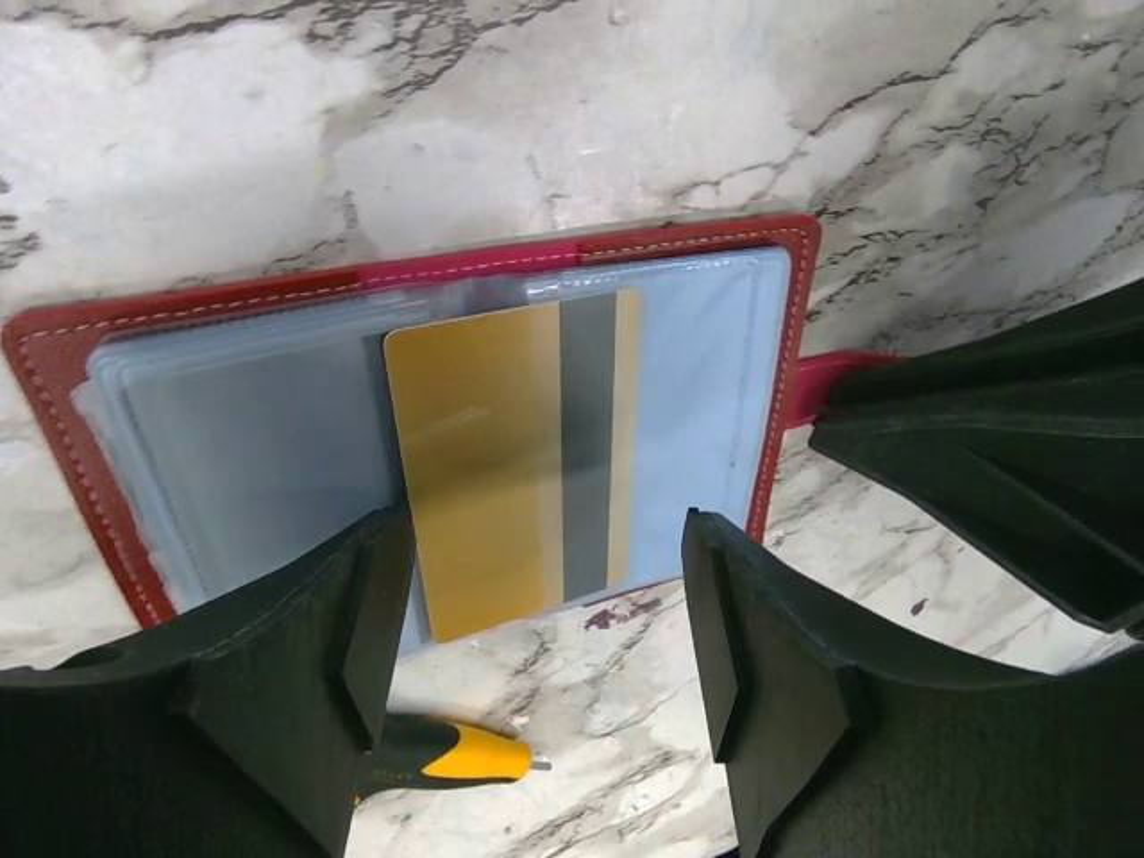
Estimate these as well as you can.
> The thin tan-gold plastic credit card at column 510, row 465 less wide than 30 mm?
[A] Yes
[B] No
[B] No
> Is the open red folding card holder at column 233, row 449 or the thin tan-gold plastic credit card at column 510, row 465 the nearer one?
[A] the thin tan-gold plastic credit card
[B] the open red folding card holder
[B] the open red folding card holder
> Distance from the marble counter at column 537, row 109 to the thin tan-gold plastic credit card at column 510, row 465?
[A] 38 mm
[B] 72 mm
[B] 72 mm
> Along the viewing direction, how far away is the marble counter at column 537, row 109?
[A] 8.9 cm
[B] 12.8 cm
[B] 12.8 cm
